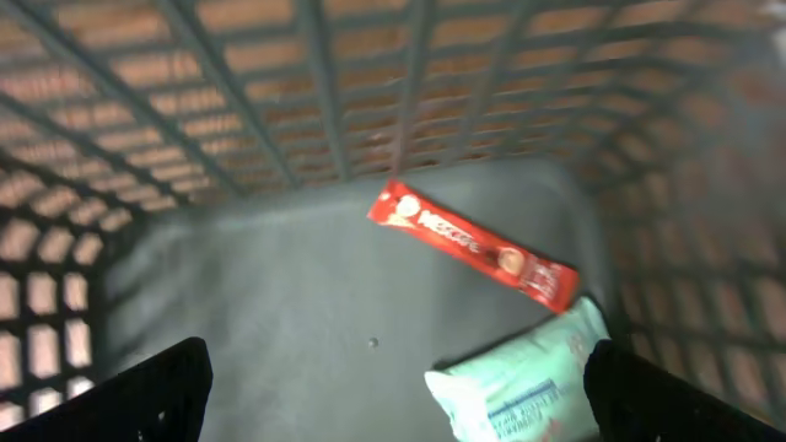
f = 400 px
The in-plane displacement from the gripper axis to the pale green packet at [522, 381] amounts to 3 inches to the right and 5 inches down.
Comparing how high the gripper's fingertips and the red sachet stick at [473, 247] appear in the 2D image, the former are lower.
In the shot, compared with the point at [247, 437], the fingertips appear higher.
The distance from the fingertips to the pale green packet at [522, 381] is 8 inches.
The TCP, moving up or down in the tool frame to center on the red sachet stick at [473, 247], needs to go 3 inches down.
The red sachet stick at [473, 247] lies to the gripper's right.
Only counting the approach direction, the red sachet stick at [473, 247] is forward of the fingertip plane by 7 inches.
